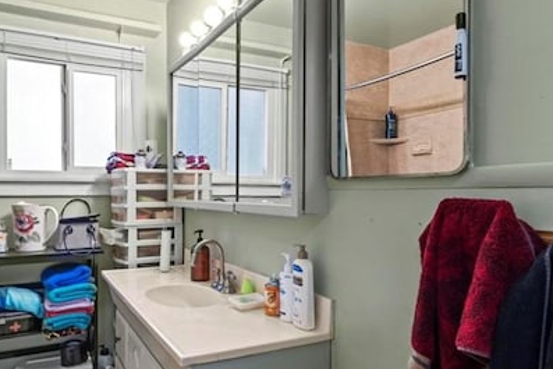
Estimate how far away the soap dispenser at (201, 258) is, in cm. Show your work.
Edge pixels: (200, 229), (200, 282)
Real size ≈ 26.1 cm
Size in pixels = 282 - 229 = 53 px
Focal length ≈ 400 px
Distance = focal length · real size / size in pixels = 400 · 26.1 / 53 = 197.0 cm
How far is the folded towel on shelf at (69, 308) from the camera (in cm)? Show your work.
Edge pixels: (43, 308), (94, 306)
Real size ≈ 27.2 cm
Size in pixels = √((94 - 43)² + (308 - 306)²) = 51 px
Distance = focal length · real size / size in pixels = 400 · 27.2 / 51 = 213.3 cm
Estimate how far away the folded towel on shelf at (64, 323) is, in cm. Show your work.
Edge pixels: (42, 323), (91, 321)
Real size ≈ 26.4 cm
Size in pixels = √((91 - 42)² + (323 - 321)²) = 49 px
Distance = focal length · real size / size in pixels = 400 · 26.4 / 49 = 215.5 cm
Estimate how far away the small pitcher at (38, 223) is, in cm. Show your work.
Edge pixels: (33, 203), (33, 252)
Real size ≈ 26.9 cm
Size in pixels = 252 - 203 = 49 px
Distance = focal length · real size / size in pixels = 400 · 26.9 / 49 = 219.6 cm
